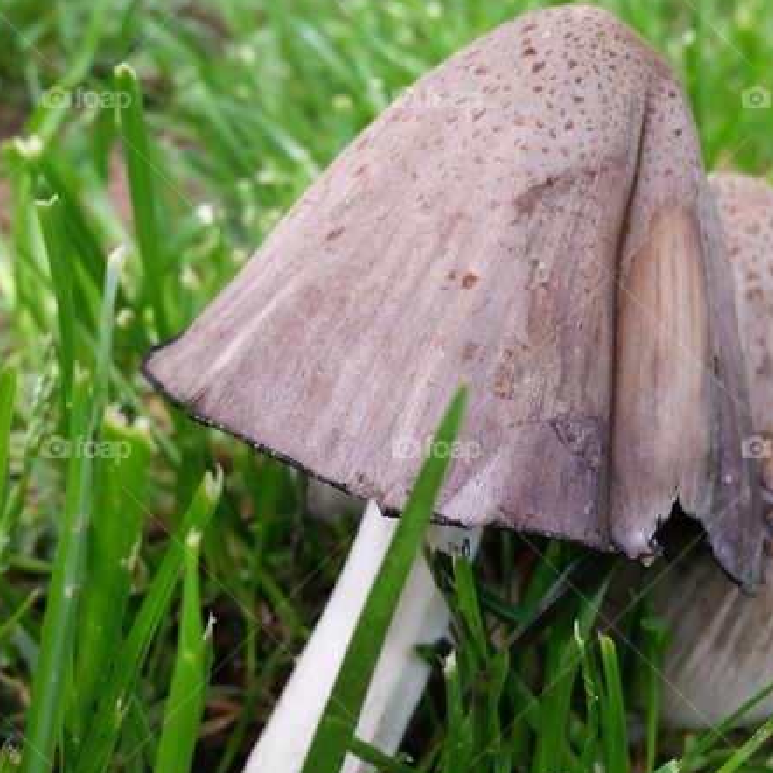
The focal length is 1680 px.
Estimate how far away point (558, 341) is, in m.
0.154
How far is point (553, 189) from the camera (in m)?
0.157
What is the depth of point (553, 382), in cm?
15.2
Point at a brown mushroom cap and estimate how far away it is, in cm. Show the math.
Pixel: (502, 301)
Opposite edges: (151, 359), (728, 301)
Size in the image = sqrt((728 - 151)^2 + (359 - 301)^2) = 580 px
Physical size ≈ 5.4 cm
Depth = focal length * physical size / size in the image = 1680 * 5.4 / 580 = 15.6 cm
